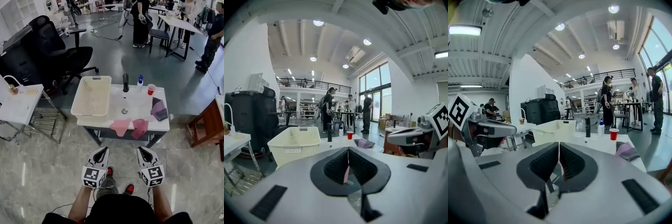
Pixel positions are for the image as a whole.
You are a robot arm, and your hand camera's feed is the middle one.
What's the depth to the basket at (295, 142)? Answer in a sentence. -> Along the camera's viewing axis, the basket at (295, 142) is 1.7 ft out.
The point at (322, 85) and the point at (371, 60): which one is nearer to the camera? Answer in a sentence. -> Of the point at (322, 85) and the point at (371, 60), the camera is closer to the point at (371, 60).
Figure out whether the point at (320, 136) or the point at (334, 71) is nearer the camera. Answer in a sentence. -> Looking at the point at (334, 71) and the point at (320, 136), what sits nearer the lens is the point at (320, 136).
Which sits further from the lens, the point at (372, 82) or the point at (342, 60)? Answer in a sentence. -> Of the point at (342, 60) and the point at (372, 82), the one sitting further away is the point at (342, 60).
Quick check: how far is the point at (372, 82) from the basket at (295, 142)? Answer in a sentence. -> In the real scene, the point at (372, 82) and the basket at (295, 142) are separated by 18.8 ft, point to point.
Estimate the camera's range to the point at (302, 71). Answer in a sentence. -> The point at (302, 71) lies at roughly 19.0 ft from the camera.
